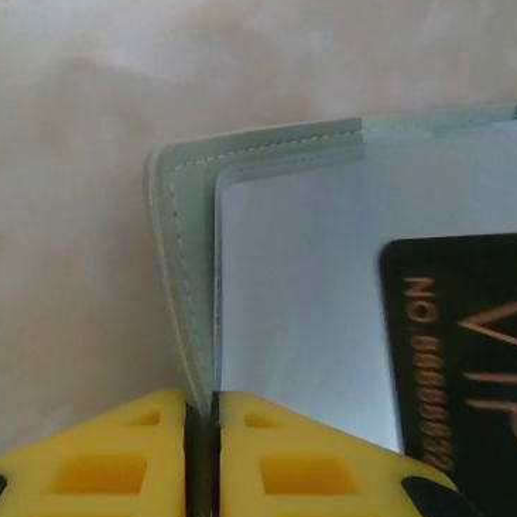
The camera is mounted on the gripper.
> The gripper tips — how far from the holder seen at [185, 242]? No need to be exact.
0.03 m
